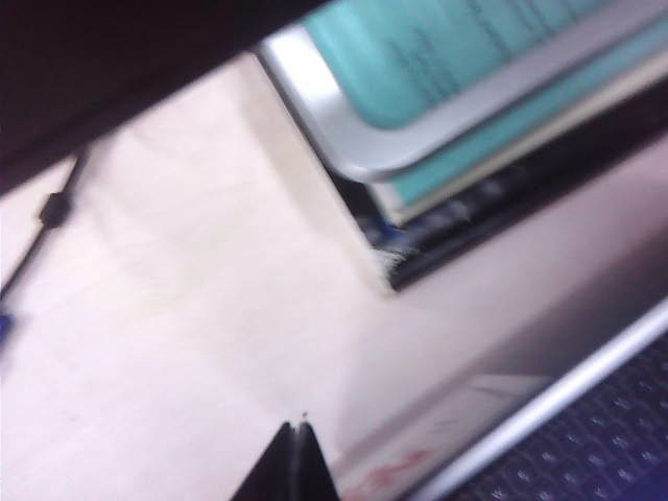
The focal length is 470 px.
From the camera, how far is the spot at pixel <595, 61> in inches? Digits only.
9.0

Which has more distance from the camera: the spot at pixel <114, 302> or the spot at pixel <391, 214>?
spot at pixel <114, 302>

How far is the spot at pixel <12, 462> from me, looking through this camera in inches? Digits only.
11.9

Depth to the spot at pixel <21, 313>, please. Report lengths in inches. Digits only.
12.2

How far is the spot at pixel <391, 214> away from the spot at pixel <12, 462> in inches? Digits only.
11.4

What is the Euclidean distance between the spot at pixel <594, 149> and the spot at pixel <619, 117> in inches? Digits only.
0.9

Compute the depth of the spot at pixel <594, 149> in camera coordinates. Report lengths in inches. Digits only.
11.0

